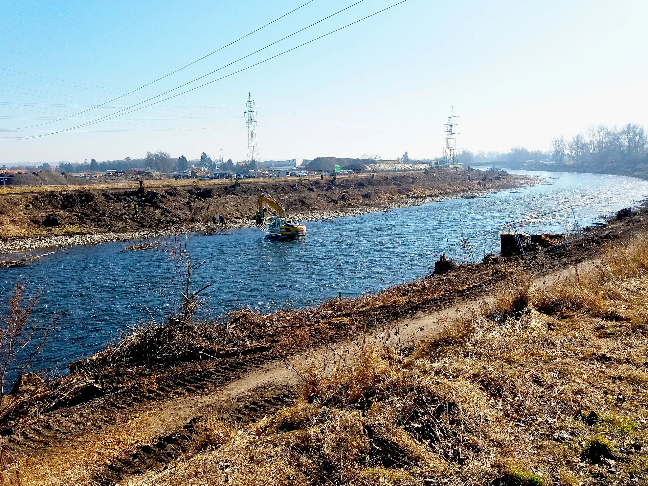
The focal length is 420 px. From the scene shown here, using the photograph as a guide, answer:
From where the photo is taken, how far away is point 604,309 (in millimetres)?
8670

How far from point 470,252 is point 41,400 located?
18.2 meters

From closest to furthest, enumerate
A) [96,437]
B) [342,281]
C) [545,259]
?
[96,437], [545,259], [342,281]

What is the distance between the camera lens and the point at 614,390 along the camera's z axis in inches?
229

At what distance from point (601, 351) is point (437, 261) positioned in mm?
11307

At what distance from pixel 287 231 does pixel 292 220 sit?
12.0m

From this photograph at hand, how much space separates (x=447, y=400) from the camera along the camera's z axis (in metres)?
5.36

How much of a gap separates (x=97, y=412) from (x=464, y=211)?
50.0m

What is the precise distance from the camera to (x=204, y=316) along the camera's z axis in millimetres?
14561

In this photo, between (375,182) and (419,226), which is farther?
(375,182)

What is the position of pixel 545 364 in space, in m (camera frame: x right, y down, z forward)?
(3.50, 1.92, 6.66)

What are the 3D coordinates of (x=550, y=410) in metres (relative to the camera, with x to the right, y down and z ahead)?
(2.93, 2.16, 5.43)

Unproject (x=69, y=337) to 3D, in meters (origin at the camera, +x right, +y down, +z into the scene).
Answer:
(-8.95, 3.33, 14.91)

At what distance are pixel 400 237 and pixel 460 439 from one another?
29818mm

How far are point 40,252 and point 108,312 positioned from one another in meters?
17.5

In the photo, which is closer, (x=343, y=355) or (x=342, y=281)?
(x=343, y=355)

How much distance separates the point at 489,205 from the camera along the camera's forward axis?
189 ft

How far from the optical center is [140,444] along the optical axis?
5891 millimetres

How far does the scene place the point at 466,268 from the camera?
1661 centimetres

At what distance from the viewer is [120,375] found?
26.4 ft

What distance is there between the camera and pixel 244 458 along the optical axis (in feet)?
15.9

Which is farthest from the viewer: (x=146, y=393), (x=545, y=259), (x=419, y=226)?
(x=419, y=226)

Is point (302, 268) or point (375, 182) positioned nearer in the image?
point (302, 268)
